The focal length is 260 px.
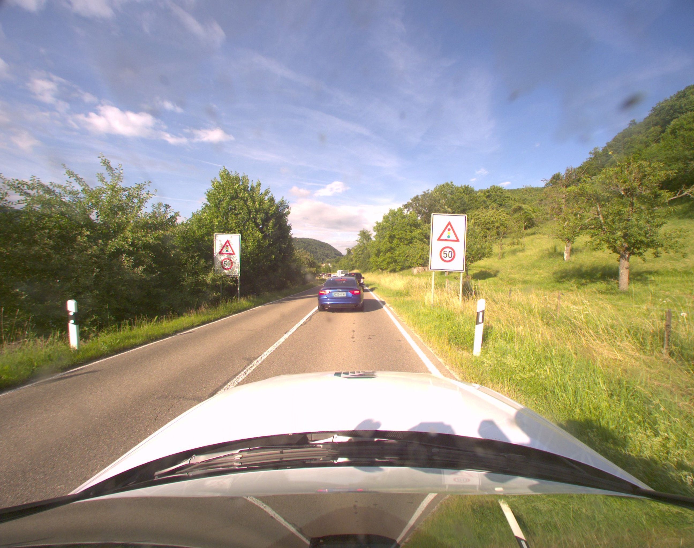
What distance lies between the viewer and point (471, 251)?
64.2 feet

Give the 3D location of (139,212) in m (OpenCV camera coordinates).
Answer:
(-8.05, -2.24, 9.84)

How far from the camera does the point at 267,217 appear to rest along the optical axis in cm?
1878

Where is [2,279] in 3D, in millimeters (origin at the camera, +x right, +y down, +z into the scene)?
(-9002, 180, 6691)

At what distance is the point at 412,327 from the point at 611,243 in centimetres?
1007

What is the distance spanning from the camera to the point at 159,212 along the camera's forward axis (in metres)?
11.6

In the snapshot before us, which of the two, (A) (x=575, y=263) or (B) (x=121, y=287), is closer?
(B) (x=121, y=287)

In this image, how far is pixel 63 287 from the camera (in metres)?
6.95

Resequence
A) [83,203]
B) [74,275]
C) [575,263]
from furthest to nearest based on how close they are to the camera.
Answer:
[575,263] > [83,203] > [74,275]

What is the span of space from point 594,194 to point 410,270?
31.7m

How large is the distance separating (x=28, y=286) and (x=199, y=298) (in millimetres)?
5018

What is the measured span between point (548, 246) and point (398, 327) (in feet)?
100

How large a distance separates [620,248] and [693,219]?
20973 mm

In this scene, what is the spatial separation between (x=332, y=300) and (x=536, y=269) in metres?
18.5

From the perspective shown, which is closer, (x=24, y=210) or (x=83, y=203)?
(x=24, y=210)

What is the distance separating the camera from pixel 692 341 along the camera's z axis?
14.2 ft

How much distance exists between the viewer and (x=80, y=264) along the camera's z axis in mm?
7520

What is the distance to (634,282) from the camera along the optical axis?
12185 mm

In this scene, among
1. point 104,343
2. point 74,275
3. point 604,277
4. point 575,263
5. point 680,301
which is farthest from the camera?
point 575,263

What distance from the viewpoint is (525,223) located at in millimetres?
42619

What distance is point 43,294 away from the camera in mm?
7040

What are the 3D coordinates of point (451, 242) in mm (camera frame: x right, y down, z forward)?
(3524, -1032, 9192)

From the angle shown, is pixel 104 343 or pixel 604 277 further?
pixel 604 277
